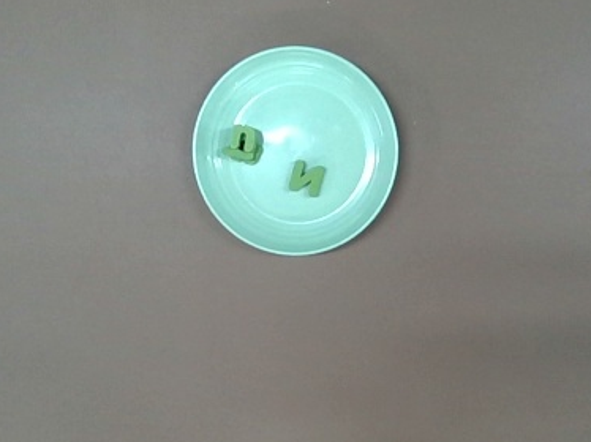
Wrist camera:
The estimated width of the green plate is 7.8 inches.
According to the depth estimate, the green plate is 23.7 inches from the camera.
